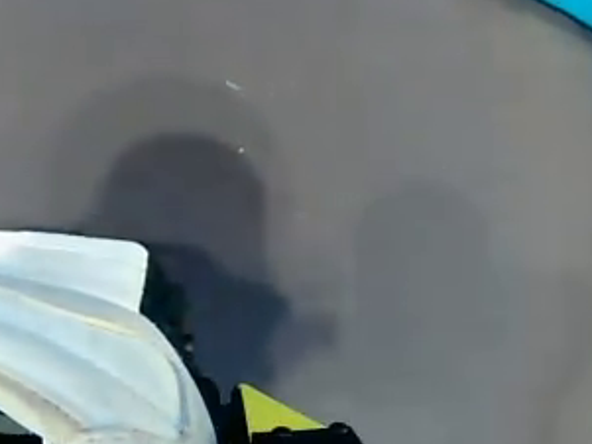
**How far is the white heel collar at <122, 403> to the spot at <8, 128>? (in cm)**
Straight line: 13.8 centimetres.

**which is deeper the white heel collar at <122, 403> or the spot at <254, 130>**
Looks like the spot at <254, 130>.

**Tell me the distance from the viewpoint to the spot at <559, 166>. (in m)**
Roughly 0.220 metres.

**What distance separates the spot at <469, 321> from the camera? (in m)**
Approximately 0.212 metres.

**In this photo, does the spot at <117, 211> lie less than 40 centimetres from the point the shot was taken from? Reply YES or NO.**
YES.

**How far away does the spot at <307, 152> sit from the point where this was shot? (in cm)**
17.7 centimetres or so.

